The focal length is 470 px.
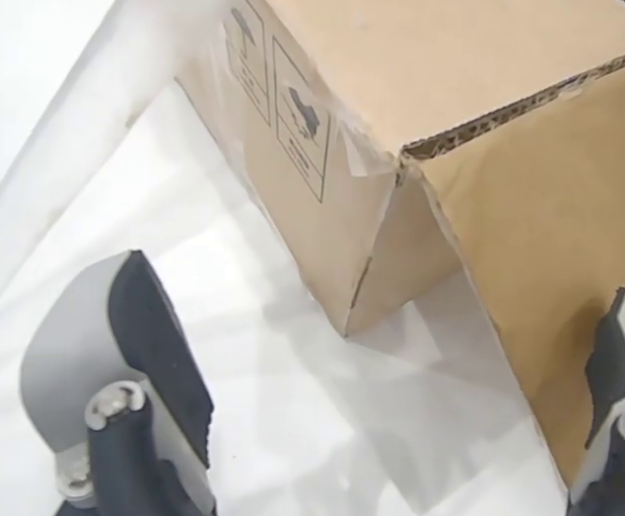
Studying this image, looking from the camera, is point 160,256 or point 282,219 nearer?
point 282,219

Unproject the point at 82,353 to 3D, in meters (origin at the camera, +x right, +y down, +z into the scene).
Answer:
(-0.040, 0.017, 0.087)

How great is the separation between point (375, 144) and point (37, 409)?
88 mm

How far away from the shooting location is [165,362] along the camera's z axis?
0.102 m

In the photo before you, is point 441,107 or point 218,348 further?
point 218,348

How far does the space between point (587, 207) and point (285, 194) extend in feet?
0.409

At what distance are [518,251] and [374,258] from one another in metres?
0.056

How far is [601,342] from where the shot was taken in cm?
10.6

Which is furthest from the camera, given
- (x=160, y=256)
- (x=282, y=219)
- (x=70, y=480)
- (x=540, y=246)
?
(x=160, y=256)

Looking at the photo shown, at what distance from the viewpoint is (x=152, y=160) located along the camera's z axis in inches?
11.72

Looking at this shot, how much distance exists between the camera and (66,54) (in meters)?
0.332

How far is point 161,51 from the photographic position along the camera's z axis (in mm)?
155

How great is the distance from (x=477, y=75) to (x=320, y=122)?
0.046m

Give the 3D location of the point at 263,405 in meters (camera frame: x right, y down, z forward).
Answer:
(-0.024, 0.074, 0.239)

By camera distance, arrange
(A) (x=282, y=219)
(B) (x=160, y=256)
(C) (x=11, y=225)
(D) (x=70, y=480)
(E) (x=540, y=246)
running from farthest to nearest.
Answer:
1. (B) (x=160, y=256)
2. (A) (x=282, y=219)
3. (C) (x=11, y=225)
4. (E) (x=540, y=246)
5. (D) (x=70, y=480)

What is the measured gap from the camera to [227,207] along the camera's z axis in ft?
0.937

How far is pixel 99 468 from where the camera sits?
2.94 inches

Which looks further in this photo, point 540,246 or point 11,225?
point 11,225

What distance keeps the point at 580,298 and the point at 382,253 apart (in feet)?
0.213

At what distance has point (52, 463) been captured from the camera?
22.8 cm

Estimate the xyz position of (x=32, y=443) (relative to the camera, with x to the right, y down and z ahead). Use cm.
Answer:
(-13.1, 8.7, 23.1)

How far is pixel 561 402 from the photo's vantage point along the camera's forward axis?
12.4 cm

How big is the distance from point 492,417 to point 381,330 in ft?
0.246
